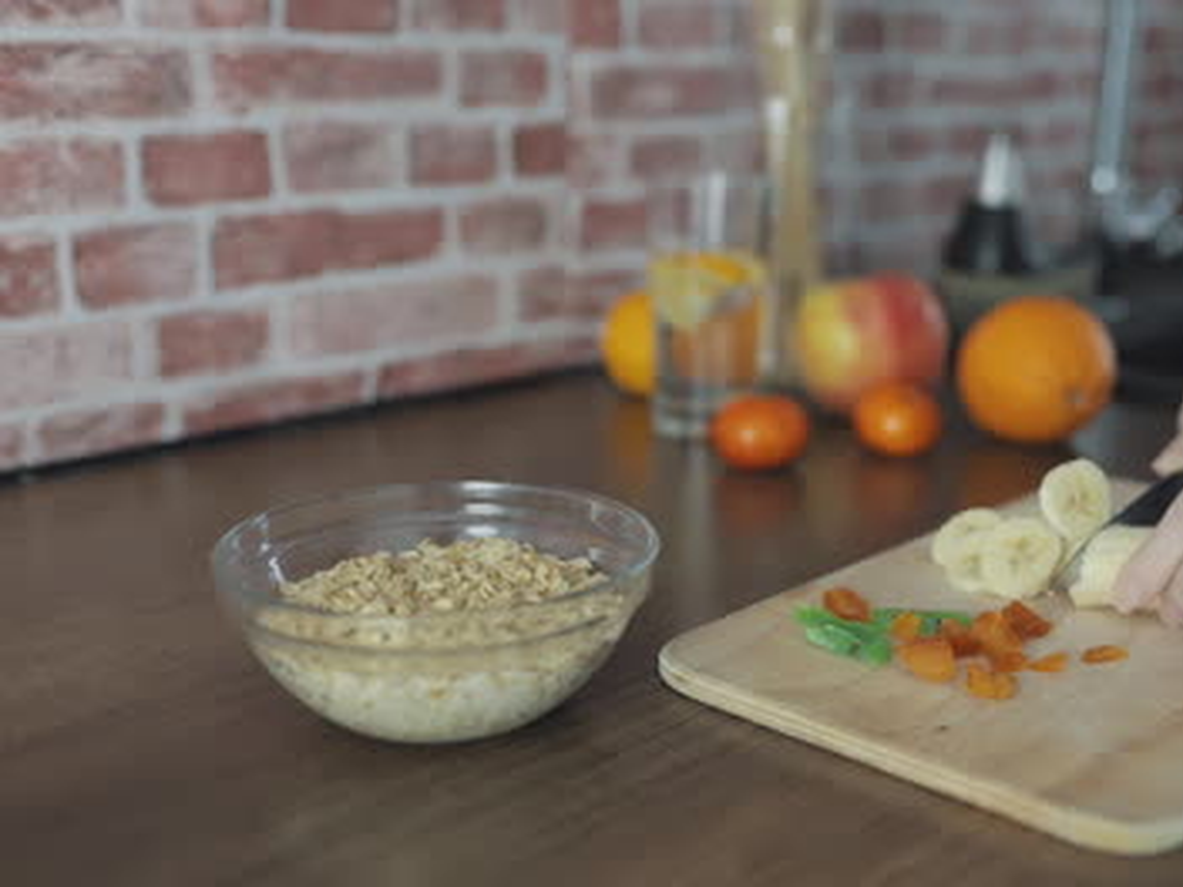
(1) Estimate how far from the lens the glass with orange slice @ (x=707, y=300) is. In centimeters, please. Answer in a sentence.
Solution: The glass with orange slice @ (x=707, y=300) appears at a camera distance of 124.9 cm.
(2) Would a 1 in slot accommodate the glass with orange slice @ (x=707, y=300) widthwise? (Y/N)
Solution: N
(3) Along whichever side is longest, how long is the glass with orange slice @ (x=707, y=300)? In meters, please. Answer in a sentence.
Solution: Measured along its longest side, the glass with orange slice @ (x=707, y=300) is about 0.144 m.
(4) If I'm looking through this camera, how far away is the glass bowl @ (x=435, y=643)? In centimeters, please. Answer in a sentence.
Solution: In camera coordinates, the glass bowl @ (x=435, y=643) has a depth of 83.5 cm.
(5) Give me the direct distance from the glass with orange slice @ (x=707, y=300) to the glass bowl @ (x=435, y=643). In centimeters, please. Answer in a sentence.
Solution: The glass with orange slice @ (x=707, y=300) and the glass bowl @ (x=435, y=643) sit about 44.9 cm from each other.
